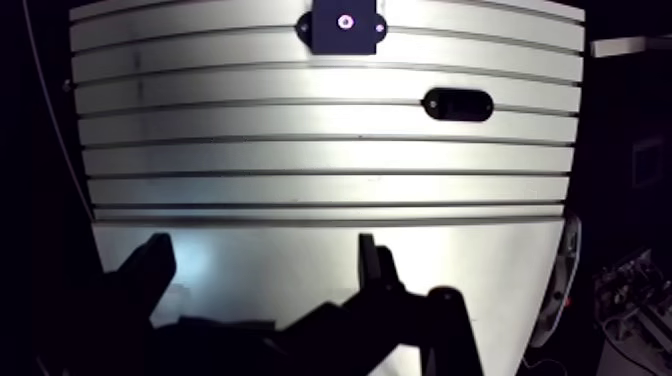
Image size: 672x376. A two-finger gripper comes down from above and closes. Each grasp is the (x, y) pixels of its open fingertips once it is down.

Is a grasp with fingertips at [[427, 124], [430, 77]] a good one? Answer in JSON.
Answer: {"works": false, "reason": "slips"}

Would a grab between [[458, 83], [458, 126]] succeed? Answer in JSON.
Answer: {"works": true}

